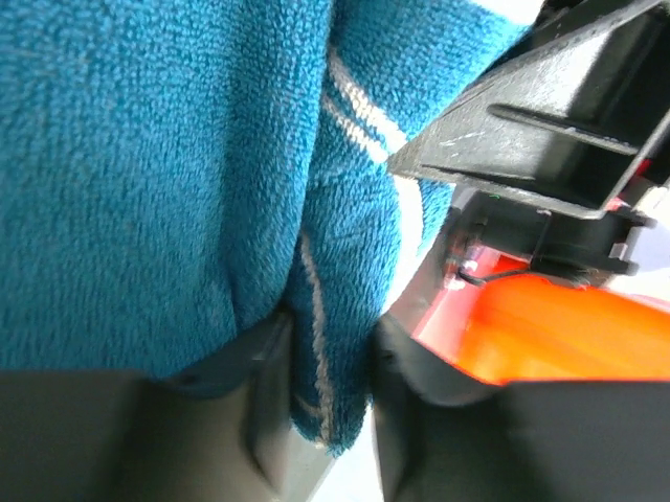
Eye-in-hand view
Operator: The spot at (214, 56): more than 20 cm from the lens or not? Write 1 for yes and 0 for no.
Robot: 0
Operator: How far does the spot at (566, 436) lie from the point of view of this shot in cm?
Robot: approximately 3.1 cm
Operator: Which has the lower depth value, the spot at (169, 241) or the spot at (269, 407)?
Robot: the spot at (269, 407)
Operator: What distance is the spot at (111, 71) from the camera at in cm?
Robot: approximately 7.5 cm
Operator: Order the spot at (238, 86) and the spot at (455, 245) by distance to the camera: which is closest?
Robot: the spot at (238, 86)
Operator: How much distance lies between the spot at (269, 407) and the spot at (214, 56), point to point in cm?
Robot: approximately 7.5 cm
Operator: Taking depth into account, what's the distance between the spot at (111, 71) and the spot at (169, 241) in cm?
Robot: approximately 3.8 cm
